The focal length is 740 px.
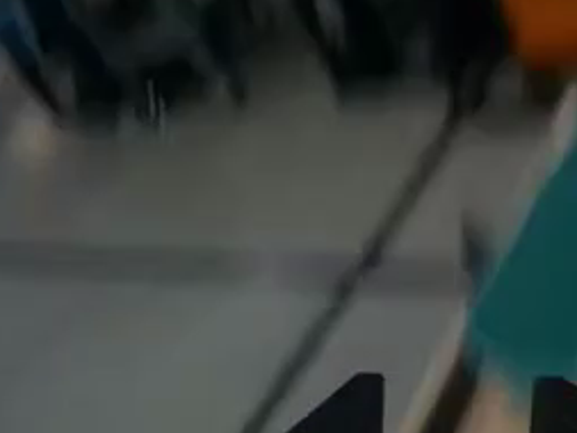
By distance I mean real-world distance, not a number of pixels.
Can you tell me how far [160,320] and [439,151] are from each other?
1065 mm

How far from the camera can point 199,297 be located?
2447 mm

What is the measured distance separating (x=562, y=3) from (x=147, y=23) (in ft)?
6.87

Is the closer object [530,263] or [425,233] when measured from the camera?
[530,263]

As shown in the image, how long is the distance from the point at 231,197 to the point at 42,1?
64.00 inches

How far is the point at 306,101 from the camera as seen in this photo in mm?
3299

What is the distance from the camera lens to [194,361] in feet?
7.13

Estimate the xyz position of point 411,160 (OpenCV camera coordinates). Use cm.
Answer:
(42.2, -18.7, 249.9)

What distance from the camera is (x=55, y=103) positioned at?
4.28 m

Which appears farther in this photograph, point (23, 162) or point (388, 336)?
point (23, 162)

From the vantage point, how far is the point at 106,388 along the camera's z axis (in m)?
2.27

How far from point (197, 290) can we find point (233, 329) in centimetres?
30.8

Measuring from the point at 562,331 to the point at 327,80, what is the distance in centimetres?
296.9

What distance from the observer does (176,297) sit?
2.51 meters

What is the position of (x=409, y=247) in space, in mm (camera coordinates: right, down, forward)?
(354, 90, 2120)

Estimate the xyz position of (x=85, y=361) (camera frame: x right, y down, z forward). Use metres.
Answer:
(-0.636, 0.468, 2.447)

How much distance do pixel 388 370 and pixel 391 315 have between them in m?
0.20

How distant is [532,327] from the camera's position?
16.96 inches

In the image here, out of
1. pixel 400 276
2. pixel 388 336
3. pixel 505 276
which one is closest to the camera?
pixel 505 276

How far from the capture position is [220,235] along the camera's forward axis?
271.0 cm

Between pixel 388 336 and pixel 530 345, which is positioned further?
pixel 388 336

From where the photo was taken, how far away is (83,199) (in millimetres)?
3585

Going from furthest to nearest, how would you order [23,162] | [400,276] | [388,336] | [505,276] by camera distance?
[23,162]
[400,276]
[388,336]
[505,276]
